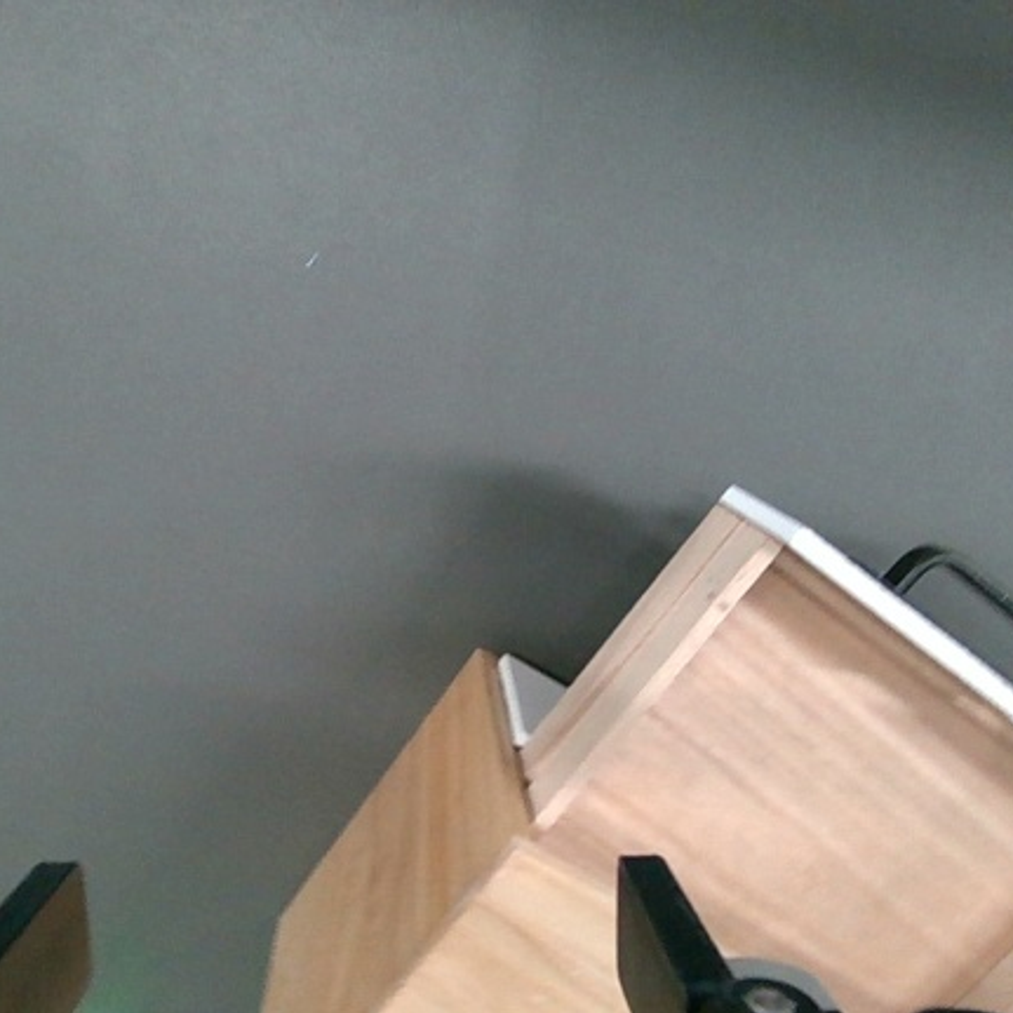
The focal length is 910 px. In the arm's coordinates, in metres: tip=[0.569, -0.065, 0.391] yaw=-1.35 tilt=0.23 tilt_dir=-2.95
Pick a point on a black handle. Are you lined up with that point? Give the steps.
Black handle: pixel (927, 558)
Going straight down, the gripper lands at: (399, 468)
Offset right in the picture ≈ 0.247 m
Offset up in the picture ≈ -0.020 m
Picture right, in the arm's axes = (cos(yaw), sin(yaw)) = (cos(-1.35), sin(-1.35)) = (0.219, -0.976)
Picture up, in the arm's axes = (-sin(yaw), cos(yaw)) = (0.976, 0.219)
Move = offset right × picture right + offset up × picture up = 0.247 × (0.219, -0.976) + (-0.020) × (0.976, 0.219) = (0.035, -0.245) m
Target = tip + move = (0.569, -0.065) + (0.035, -0.245) = (0.604, -0.310) m
Distance to move = √(0.035² + (-0.245)²) = 0.247 m
Lined up (within 0.02 m)? 0.247 ≥ 0.02, so no
